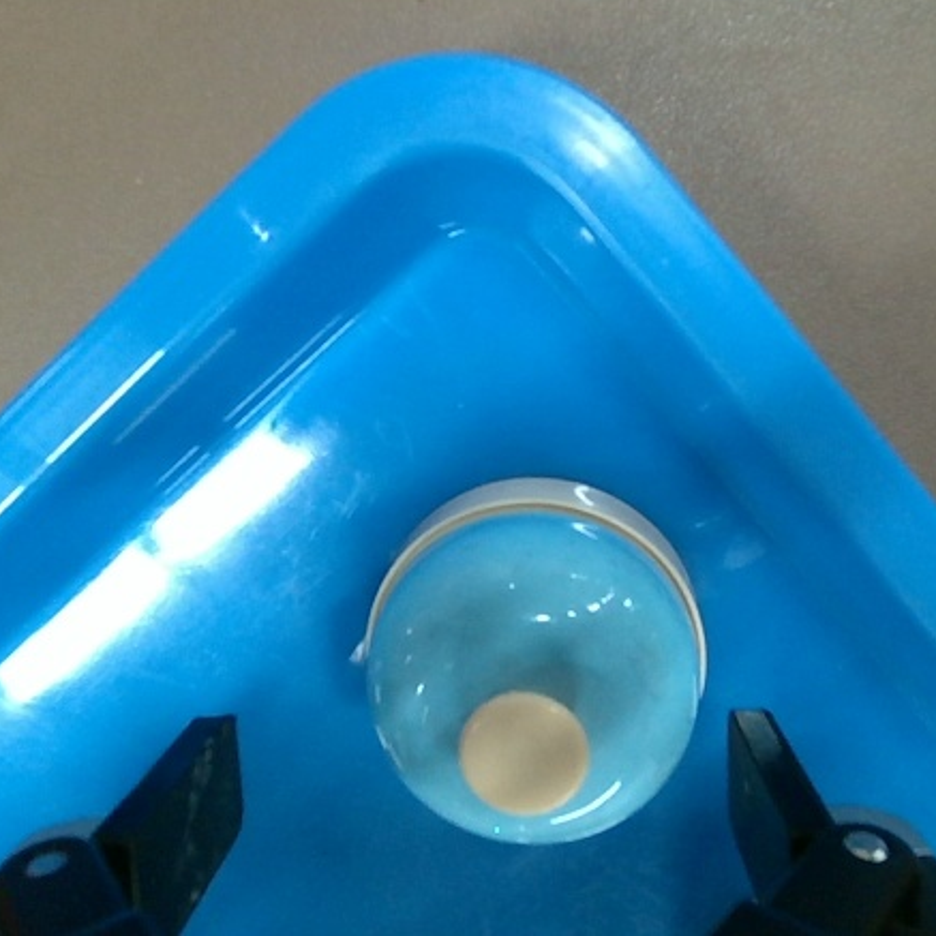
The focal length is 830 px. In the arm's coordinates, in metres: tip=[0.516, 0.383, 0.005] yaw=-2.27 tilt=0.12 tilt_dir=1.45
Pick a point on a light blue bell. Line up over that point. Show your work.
Light blue bell: pixel (534, 684)
Going straight down, the gripper lands at: (483, 727)
Gap right in the picture ≈ 0.013 m
Gap up in the picture ≈ 0.025 m
Picture right, in the arm's axes = (cos(yaw), sin(yaw)) = (cos(-2.27), sin(-2.27)) = (-0.644, -0.765)
Picture up, in the arm's axes = (-sin(yaw), cos(yaw)) = (0.765, -0.644)
Move = gap right * picture right + gap up * picture up = 0.013 * (-0.644, -0.765) + 0.025 * (0.765, -0.644) = (0.011, -0.026) m
Target = tip + move = (0.516, 0.383) + (0.011, -0.026) = (0.527, 0.357) m
Distance to move = sqrt(0.011^2 + (-0.026)^2) = 0.028 m
Lined up before the move (within 0.02 m)? 0.028 >= 0.02, so no
